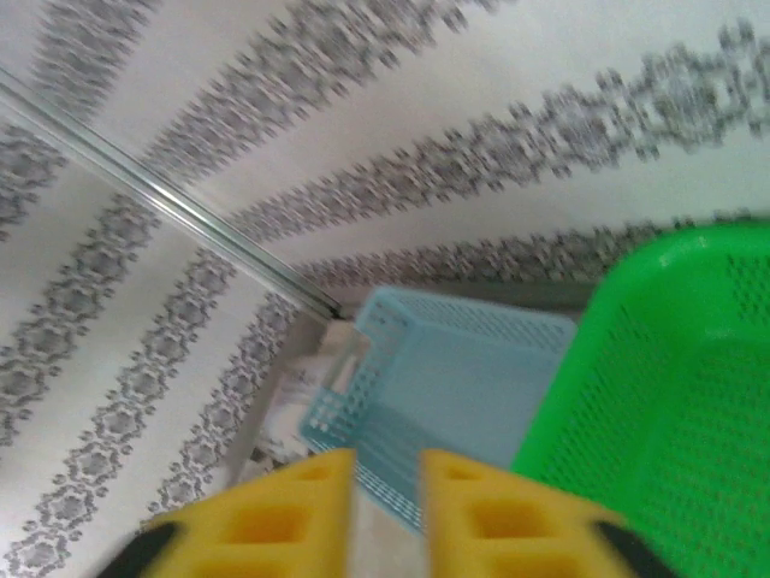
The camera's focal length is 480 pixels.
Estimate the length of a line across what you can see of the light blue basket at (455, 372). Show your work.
Physical span: about 21.2 cm
Edge pixels: (376, 499), (480, 302)
Span in pixels = sqrt((480 - 376)^2 + (499 - 302)^2) = 223 px
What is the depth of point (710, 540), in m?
0.310
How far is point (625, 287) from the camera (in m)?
0.348
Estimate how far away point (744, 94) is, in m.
0.242
